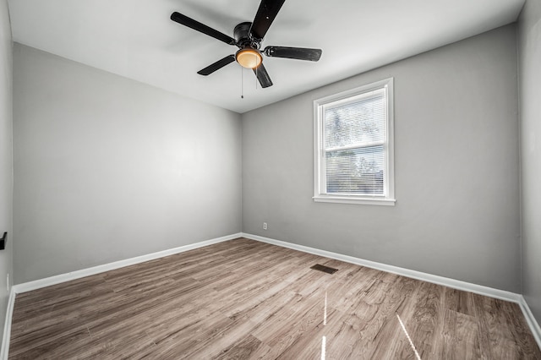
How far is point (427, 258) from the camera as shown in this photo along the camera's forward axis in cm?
268

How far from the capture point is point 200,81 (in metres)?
3.45

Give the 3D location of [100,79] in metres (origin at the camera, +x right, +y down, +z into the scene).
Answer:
(-2.29, -1.36, 3.05)

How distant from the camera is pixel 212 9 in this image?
2.06m

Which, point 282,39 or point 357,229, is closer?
point 282,39

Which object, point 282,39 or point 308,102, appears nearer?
point 282,39

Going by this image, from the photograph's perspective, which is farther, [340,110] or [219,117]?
[219,117]

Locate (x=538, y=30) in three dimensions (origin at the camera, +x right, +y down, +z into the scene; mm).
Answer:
(2013, -1119, 1703)

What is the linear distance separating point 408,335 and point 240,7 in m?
3.06

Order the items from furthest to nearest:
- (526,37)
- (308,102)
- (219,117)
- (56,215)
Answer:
1. (219,117)
2. (308,102)
3. (56,215)
4. (526,37)

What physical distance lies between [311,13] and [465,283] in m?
3.19

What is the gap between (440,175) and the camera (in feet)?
8.53

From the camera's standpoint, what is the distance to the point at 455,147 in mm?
2514

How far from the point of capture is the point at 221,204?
455 centimetres

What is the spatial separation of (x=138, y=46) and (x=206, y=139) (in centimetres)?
190

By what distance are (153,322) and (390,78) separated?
376cm

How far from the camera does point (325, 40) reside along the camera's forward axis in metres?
2.52

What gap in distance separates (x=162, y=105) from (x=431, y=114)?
3.81m

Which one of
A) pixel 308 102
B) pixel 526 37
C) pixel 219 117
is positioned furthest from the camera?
pixel 219 117

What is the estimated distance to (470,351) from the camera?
1.58m

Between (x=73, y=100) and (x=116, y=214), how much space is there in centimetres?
154

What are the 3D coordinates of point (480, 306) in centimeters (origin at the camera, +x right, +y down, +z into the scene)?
(197, 119, 213)

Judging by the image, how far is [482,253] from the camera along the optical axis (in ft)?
7.75
